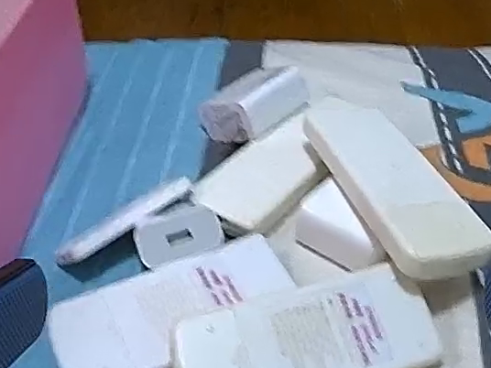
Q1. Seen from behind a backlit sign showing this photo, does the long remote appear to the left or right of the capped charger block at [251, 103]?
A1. left

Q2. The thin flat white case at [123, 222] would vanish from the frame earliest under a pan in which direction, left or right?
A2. right

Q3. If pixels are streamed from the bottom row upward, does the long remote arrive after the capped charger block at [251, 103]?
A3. no

